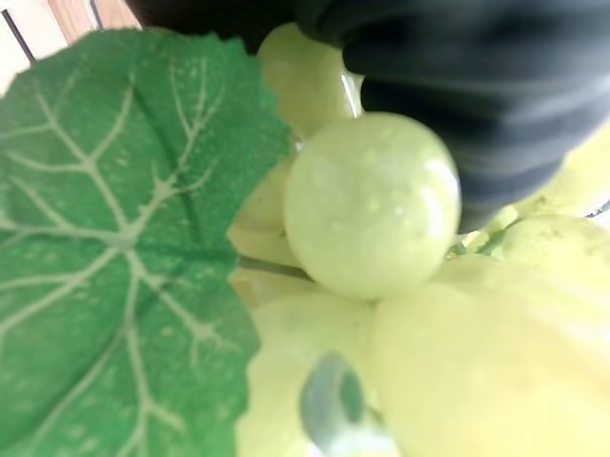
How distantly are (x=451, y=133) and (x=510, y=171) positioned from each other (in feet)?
0.068

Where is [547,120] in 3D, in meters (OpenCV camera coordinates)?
(0.053, -0.028, 0.067)

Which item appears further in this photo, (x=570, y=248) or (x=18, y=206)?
(x=570, y=248)

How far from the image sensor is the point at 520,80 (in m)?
0.059

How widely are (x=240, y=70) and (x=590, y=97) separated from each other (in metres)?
0.077

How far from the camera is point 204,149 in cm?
6.1

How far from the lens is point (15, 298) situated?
1.57 inches

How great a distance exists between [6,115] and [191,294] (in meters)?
0.044

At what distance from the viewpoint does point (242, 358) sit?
0.156 ft

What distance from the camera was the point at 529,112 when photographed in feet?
0.213

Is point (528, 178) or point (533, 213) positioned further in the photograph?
point (533, 213)

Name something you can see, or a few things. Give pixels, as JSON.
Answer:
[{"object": "green leaf", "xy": [115, 248]}]

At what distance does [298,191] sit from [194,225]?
0.83 inches

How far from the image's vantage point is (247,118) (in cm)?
6.6

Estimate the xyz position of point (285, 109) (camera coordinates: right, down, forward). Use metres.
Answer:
(-0.008, -0.040, 0.087)

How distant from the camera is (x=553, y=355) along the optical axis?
0.203 ft

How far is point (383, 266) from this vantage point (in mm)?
62

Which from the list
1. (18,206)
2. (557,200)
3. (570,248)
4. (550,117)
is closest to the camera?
(18,206)
